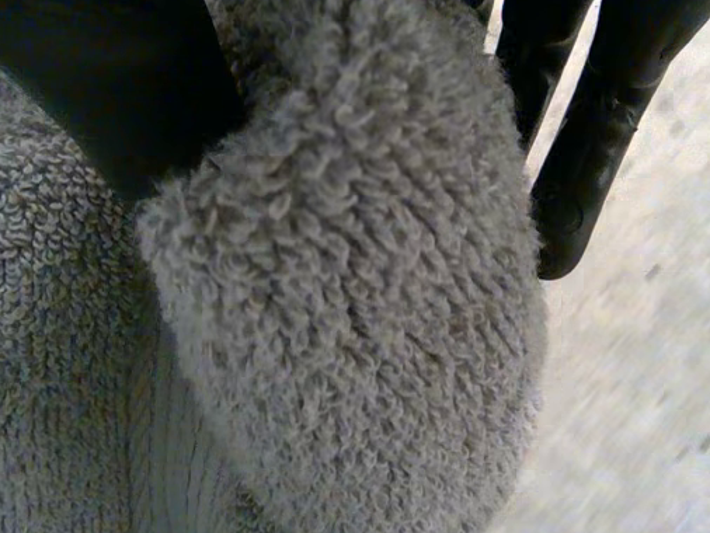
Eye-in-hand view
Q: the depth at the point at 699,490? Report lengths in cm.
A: 38.4
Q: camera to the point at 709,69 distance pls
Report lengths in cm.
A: 49.6
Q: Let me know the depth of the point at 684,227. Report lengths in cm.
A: 44.8
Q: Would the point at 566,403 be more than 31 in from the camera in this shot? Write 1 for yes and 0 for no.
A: 0
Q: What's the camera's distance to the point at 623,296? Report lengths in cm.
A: 43.4
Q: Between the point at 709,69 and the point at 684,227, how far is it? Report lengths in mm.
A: 168
